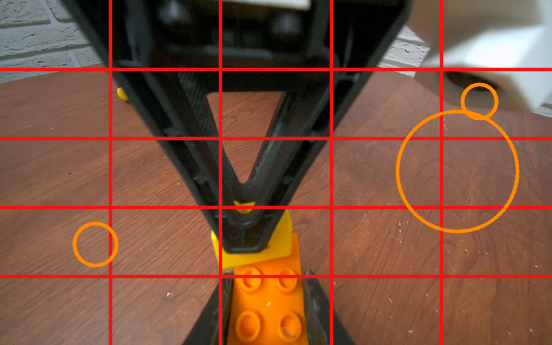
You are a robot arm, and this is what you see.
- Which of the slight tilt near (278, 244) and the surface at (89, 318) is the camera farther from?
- The surface at (89, 318).
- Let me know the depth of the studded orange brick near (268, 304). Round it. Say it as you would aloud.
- Three inches.
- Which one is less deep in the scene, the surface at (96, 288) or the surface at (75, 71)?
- The surface at (96, 288).
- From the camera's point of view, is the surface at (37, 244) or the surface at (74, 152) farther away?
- The surface at (74, 152).
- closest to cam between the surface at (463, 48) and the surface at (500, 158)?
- The surface at (463, 48).
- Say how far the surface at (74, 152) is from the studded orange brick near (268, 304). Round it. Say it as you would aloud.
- Eleven inches.
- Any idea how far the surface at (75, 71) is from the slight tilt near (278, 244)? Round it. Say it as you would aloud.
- Twenty inches.
